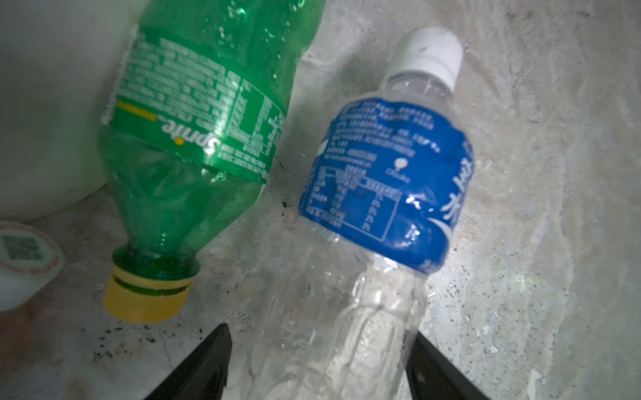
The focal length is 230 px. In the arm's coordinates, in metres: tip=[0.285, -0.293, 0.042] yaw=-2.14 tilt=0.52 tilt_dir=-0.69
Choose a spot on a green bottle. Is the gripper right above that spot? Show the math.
Green bottle: at (194, 103)
Where the gripper would land: (309, 303)
Error right in the picture ≈ -0.038 m
Error up in the picture ≈ 0.079 m
Picture right, in the arm's axes = (cos(yaw), sin(yaw)) = (cos(-2.14), sin(-2.14)) = (-0.539, -0.842)
Picture up, in the arm's axes = (-sin(yaw), cos(yaw)) = (0.842, -0.539)
Move = error right * picture right + error up * picture up = -0.038 * (-0.539, -0.842) + 0.079 * (0.842, -0.539) = (0.087, -0.011) m
Target = tip + move = (0.285, -0.293) + (0.087, -0.011) = (0.372, -0.304) m
Distance to move = sqrt(0.087^2 + (-0.011)^2) = 0.088 m
Lined up (within 0.02 m)? 0.088 >= 0.02, so no
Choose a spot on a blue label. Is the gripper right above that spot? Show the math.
Blue label: at (382, 173)
Where the gripper would land: (309, 303)
Error right in the picture ≈ 0.020 m
Error up in the picture ≈ 0.059 m
Picture right, in the arm's axes = (cos(yaw), sin(yaw)) = (cos(-2.14), sin(-2.14)) = (-0.539, -0.842)
Picture up, in the arm's axes = (-sin(yaw), cos(yaw)) = (0.842, -0.539)
Move = error right * picture right + error up * picture up = 0.020 * (-0.539, -0.842) + 0.059 * (0.842, -0.539) = (0.039, -0.049) m
Target = tip + move = (0.285, -0.293) + (0.039, -0.049) = (0.324, -0.342) m
Distance to move = sqrt(0.039^2 + (-0.049)^2) = 0.063 m
Lined up (within 0.02 m)? 0.063 >= 0.02, so no
